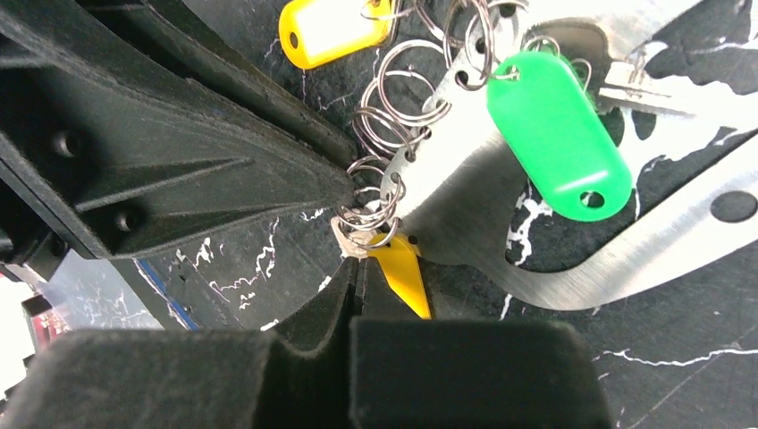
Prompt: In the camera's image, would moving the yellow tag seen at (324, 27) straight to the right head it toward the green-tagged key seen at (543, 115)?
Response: yes

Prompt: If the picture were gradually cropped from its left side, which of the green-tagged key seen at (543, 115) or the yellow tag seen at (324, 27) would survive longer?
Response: the green-tagged key

